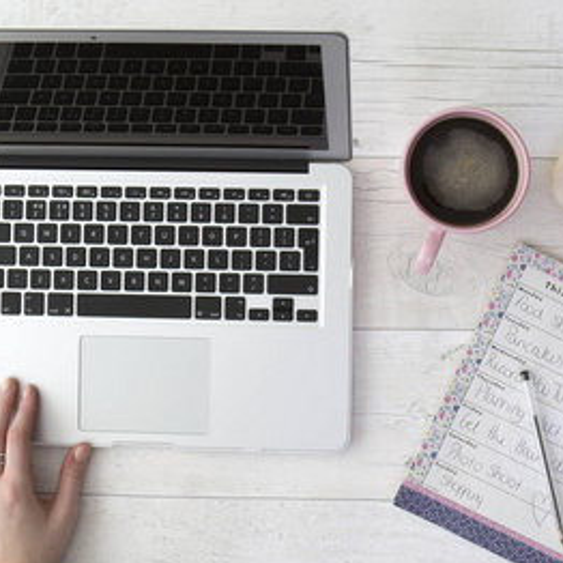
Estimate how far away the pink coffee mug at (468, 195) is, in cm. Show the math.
Endpoints: (430, 117), (430, 270)
True size ≈ 13.1 cm
Size in pixels = 270 - 117 = 153 px
Focal length ≈ 770 px
Distance = focal length × true size / size in pixels = 770 × 13.1 / 153 = 65.9 cm
